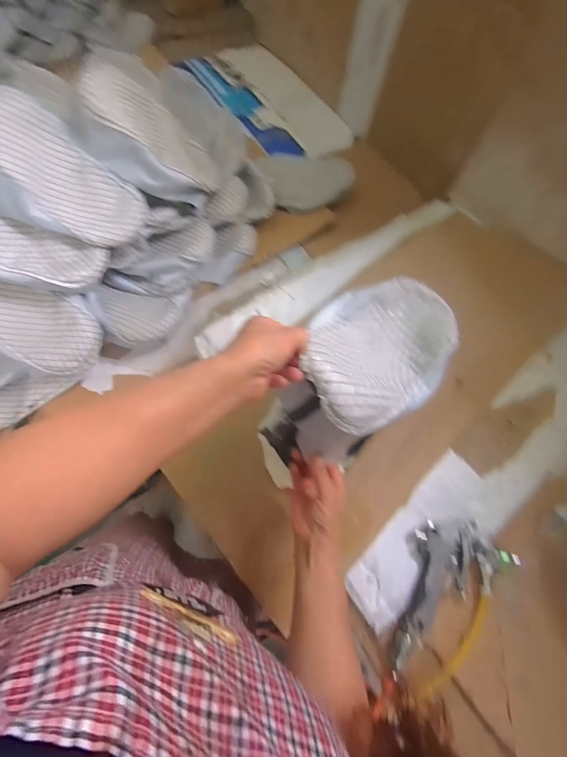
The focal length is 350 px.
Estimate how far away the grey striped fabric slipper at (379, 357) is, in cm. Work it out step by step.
Opposite edges: (315, 391), (452, 311)
Actual span parallel to the image plane ~ 21.6 cm
Apparent span = sqrt((452 - 315)**2 + (391 - 311)**2) = 159 px
Depth = focal length * actual span / apparent span = 350 * 21.6 / 159 = 47.5 cm
